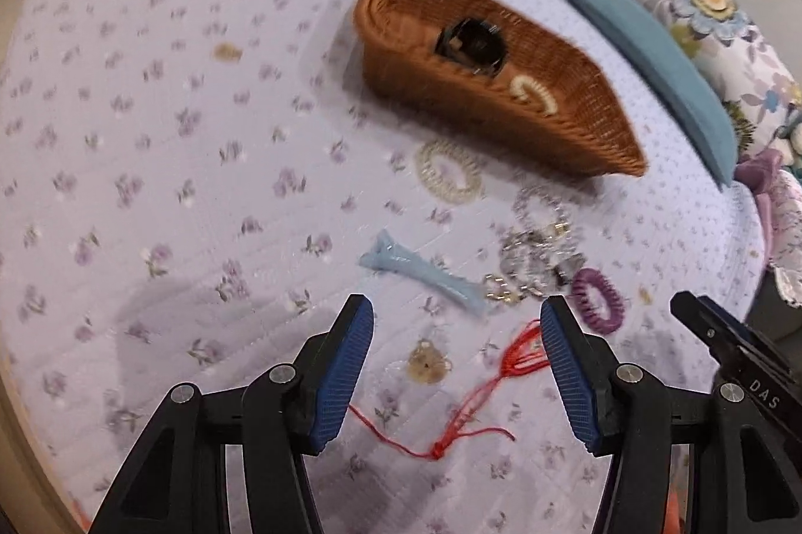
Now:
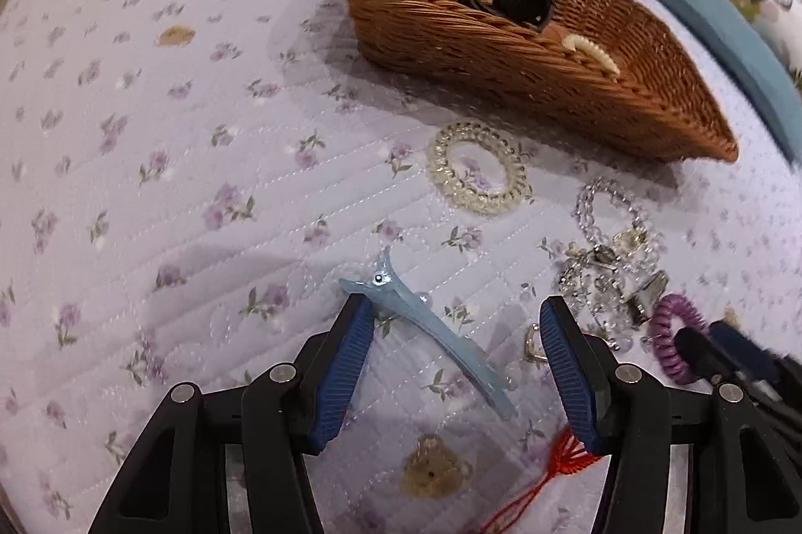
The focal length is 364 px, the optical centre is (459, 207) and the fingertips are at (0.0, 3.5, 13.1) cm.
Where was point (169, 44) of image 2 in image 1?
[223, 59]
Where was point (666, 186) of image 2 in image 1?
[588, 194]
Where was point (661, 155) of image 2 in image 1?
[584, 170]
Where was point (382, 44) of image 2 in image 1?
[384, 80]
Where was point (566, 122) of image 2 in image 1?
[511, 143]
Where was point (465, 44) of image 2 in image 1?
[444, 88]
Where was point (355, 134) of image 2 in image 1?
[367, 143]
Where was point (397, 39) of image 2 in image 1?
[396, 79]
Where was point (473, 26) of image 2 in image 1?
[451, 78]
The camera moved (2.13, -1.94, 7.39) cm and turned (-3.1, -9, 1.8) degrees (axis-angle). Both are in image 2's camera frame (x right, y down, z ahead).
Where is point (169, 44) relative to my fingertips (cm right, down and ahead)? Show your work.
Same point in image 1: (223, 59)
Lens distortion: too large to triangulate
Depth ≈ 12.7 cm
Right of the camera ≈ -14.8 cm
Down from the camera ≈ -8.4 cm
Offset = (right, down, depth) − fingertips = (-14.8, -8.4, 12.7) − (0.0, 3.5, 13.1) = (-14.8, -11.9, -0.4) cm
Between the fingers? no
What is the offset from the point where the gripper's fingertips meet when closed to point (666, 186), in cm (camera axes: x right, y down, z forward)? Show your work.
Same point in image 1: (588, 194)
Lens distortion: too large to triangulate
Depth ≈ 24.2 cm
Right of the camera ≈ 15.6 cm
Down from the camera ≈ -1.6 cm
Offset = (right, down, depth) − fingertips = (15.6, -1.6, 24.2) − (0.0, 3.5, 13.1) = (15.6, -5.1, 11.1) cm
Between the fingers? no
